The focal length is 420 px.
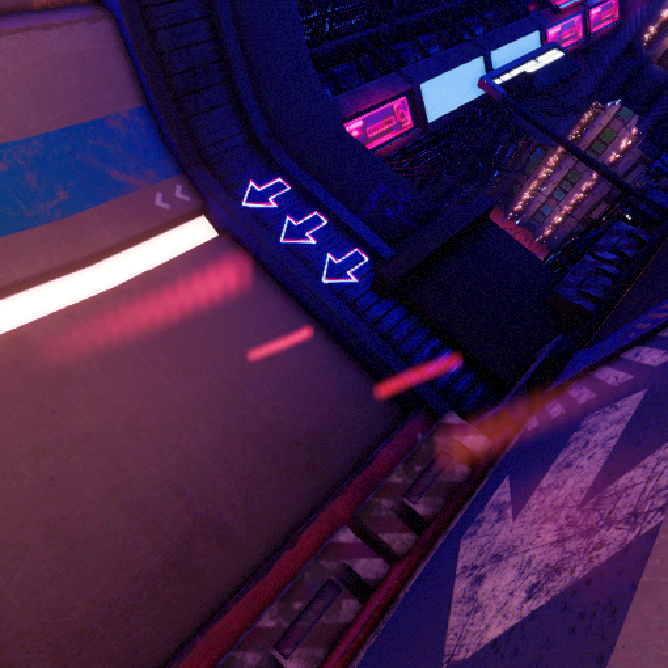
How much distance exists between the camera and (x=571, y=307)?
9005 mm

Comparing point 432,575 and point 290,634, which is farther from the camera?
point 290,634

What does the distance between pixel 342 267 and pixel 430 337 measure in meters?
2.65

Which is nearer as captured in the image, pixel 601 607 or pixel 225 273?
pixel 601 607

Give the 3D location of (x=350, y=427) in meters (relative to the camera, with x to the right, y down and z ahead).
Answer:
(0.35, 1.98, 8.65)

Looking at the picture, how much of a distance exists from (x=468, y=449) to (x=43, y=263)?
29.0 ft

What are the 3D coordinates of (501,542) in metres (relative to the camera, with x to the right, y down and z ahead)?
(1.65, 2.07, 4.01)

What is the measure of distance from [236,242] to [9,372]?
5390mm

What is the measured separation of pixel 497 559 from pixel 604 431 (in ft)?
5.61

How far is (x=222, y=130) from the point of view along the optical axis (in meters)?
10.9

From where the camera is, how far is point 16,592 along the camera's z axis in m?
5.78

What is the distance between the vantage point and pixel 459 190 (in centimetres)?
3397

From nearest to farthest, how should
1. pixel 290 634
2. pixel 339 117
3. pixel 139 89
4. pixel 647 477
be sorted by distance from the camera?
1. pixel 647 477
2. pixel 290 634
3. pixel 139 89
4. pixel 339 117

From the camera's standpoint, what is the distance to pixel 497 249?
430 inches

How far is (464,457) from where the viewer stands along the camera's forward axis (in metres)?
6.75

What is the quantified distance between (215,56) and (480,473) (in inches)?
426

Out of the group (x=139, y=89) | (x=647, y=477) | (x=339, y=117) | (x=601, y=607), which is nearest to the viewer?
(x=601, y=607)

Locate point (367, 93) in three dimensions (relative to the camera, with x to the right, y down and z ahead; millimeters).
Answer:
(1176, -8309, 15088)

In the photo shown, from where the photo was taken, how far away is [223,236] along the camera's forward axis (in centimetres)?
1052

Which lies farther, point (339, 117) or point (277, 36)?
point (339, 117)

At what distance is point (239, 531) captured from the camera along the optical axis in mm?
7060

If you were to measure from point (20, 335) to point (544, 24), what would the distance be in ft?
83.3

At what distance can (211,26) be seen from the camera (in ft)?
33.1
